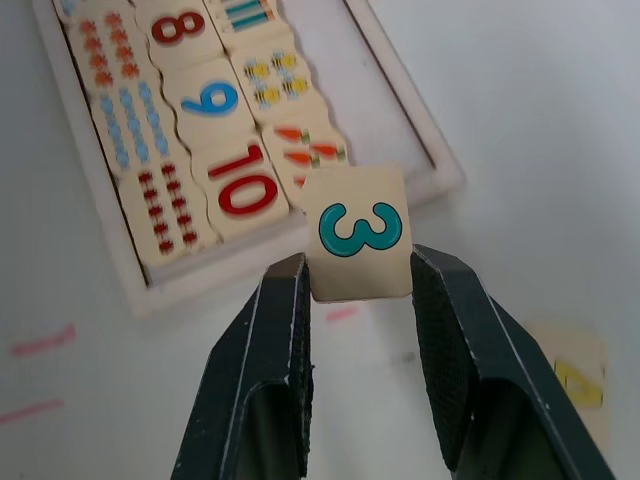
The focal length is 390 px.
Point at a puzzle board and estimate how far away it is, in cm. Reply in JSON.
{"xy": [365, 107], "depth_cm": 15.4}
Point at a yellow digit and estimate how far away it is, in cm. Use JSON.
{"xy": [583, 392], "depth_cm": 13.2}
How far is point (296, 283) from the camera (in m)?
0.08
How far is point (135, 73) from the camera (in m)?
0.15
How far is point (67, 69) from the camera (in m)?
0.15
